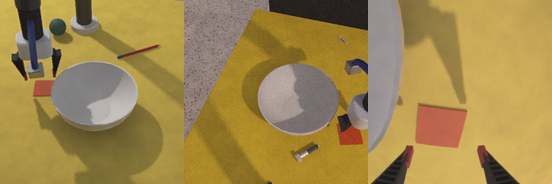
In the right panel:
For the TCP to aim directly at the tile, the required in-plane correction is 7 mm to the left and 6 mm up.
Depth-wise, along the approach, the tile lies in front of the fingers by 35 mm.
